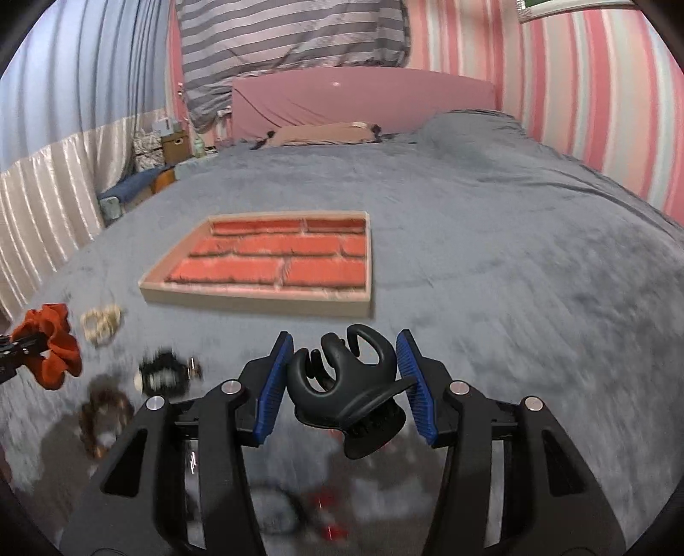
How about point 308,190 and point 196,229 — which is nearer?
point 196,229

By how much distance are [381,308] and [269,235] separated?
0.268 metres

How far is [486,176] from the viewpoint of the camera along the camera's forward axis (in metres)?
0.693

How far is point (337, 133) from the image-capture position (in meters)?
1.515

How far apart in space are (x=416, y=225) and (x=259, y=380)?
470mm

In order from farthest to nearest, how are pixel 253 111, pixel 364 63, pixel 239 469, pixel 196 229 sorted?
pixel 253 111 → pixel 364 63 → pixel 196 229 → pixel 239 469

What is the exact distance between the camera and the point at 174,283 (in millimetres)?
358

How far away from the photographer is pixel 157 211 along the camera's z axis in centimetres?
65.4

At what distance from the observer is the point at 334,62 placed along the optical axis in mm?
1462

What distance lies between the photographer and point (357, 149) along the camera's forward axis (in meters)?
1.210

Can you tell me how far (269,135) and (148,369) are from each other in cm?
185.7

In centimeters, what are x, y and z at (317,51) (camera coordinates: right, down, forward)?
(-17.1, -157.1, 139.4)

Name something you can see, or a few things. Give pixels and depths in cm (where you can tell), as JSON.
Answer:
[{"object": "brown scrunchie", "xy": [104, 415]}, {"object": "pink headboard", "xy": [364, 99], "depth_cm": 154.1}, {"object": "tray", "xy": [256, 301], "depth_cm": 28.9}]

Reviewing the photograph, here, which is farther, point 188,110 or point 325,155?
point 188,110

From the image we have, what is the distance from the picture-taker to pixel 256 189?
728mm

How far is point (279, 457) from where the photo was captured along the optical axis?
168 mm

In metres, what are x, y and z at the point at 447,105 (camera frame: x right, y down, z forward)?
(0.741, -1.169, 1.482)

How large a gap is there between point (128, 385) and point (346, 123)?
182.3 cm
